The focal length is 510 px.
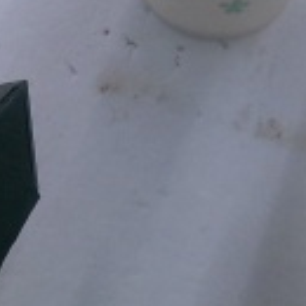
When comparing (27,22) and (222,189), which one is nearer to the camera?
(222,189)

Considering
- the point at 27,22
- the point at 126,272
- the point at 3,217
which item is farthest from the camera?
the point at 27,22

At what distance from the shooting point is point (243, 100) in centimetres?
15.6

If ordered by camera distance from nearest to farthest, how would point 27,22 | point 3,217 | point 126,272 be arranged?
1. point 3,217
2. point 126,272
3. point 27,22

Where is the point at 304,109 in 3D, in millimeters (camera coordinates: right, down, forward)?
(47, -13, 154)

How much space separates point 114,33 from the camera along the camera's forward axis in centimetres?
16.7

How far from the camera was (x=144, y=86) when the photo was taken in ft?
0.526

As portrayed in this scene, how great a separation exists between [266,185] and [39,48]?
3.35 inches

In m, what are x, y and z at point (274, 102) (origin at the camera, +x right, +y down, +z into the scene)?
(0.038, -0.016, 0.155)

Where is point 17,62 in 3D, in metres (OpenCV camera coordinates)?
(-0.044, -0.030, 0.166)

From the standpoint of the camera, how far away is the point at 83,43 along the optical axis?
0.547 ft

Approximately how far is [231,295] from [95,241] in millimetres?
40

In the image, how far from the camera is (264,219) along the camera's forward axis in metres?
0.145

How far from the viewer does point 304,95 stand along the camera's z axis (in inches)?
6.11

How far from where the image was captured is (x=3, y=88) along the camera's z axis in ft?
0.337

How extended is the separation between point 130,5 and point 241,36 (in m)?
0.039

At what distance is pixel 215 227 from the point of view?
0.145m

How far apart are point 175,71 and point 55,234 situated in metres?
0.061

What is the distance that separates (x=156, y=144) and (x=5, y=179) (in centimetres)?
6.6

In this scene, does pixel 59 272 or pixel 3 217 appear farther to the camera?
pixel 59 272

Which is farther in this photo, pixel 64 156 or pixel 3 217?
pixel 64 156

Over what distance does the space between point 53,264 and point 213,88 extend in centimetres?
7.0

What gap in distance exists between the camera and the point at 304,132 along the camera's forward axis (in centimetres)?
15.1
